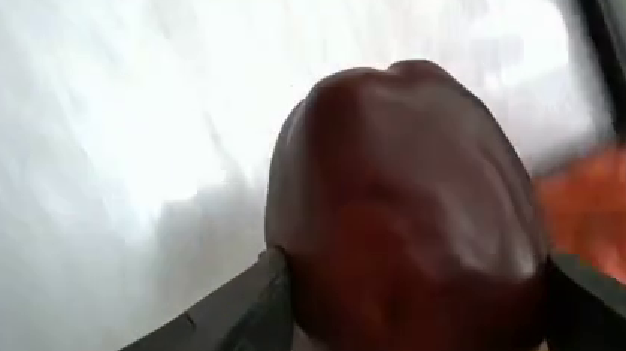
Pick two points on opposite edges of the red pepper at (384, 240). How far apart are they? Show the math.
True size ~ 5.0 cm
Endpoints: (291, 264), (536, 203)
Size in the image = sqrt((536 - 291)**2 + (264 - 203)**2) = 252 px
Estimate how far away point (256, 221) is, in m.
0.195
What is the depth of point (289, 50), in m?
0.214
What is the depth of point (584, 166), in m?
0.265
